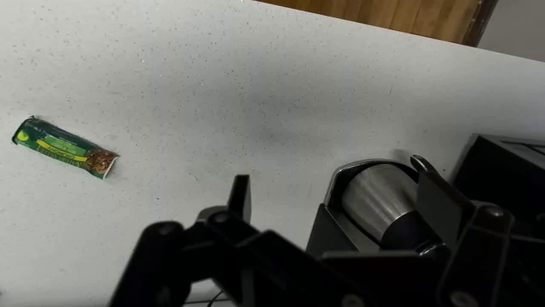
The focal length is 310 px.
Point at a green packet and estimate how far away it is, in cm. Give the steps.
Location: (38, 135)
Endpoints: (59, 160), (71, 133)
Size in pixels = √((71 - 59)² + (160 - 133)²) = 30 px
Actual size ≈ 4.2 cm
Depth = focal length · actual size / size in pixels = 310 · 4.2 / 30 = 43.4 cm
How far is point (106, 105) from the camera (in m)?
0.463
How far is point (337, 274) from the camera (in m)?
0.078
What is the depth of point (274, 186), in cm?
60.9
